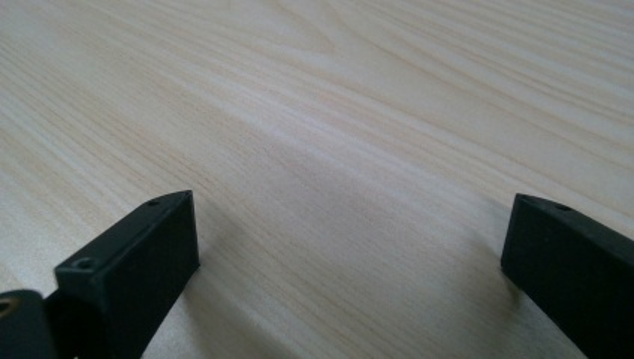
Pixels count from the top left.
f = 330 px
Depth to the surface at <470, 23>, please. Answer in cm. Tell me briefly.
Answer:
In camera coordinates, the surface at <470, 23> has a depth of 14.6 centimeters.
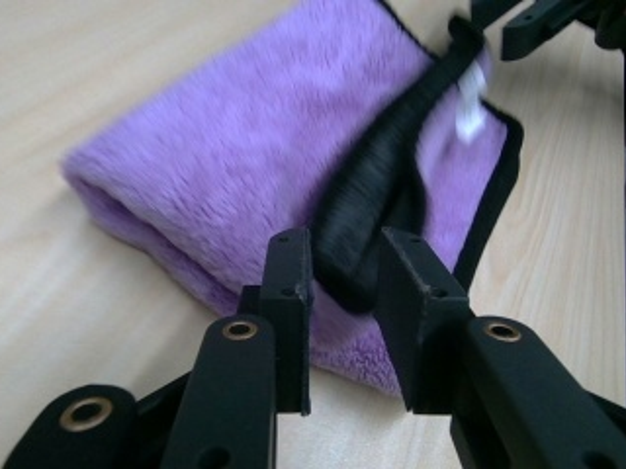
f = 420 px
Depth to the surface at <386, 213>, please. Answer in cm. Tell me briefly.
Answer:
In camera coordinates, the surface at <386, 213> has a depth of 17.3 centimeters.
